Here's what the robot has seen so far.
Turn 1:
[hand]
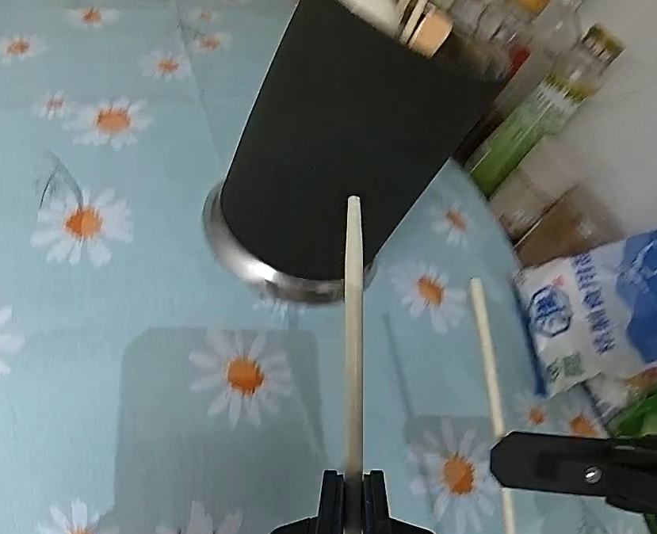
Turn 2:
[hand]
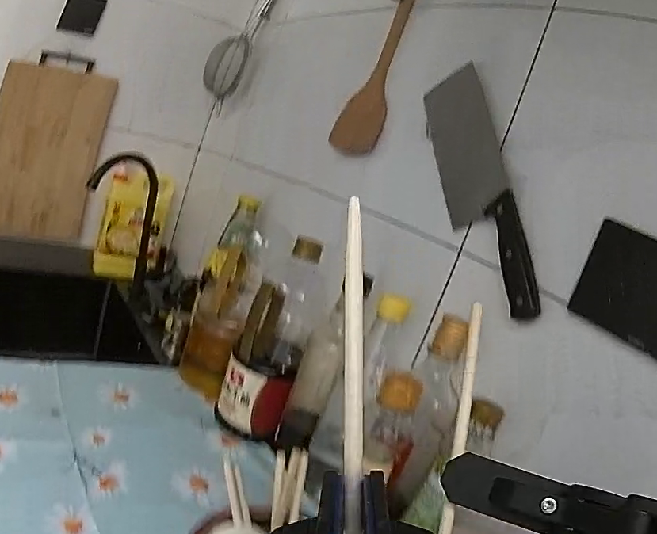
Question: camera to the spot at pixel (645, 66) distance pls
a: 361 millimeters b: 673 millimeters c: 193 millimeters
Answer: a: 361 millimeters

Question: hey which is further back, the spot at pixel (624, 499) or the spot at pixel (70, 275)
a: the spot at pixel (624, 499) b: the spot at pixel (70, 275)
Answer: b: the spot at pixel (70, 275)

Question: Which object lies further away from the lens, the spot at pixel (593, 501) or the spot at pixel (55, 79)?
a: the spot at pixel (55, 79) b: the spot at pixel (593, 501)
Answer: a: the spot at pixel (55, 79)

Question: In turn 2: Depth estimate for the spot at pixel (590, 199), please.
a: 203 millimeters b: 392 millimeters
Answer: b: 392 millimeters

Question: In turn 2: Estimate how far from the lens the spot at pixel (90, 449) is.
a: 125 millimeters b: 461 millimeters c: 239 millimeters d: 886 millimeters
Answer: b: 461 millimeters

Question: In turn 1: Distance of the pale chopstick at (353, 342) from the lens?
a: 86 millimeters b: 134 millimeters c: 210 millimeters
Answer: b: 134 millimeters

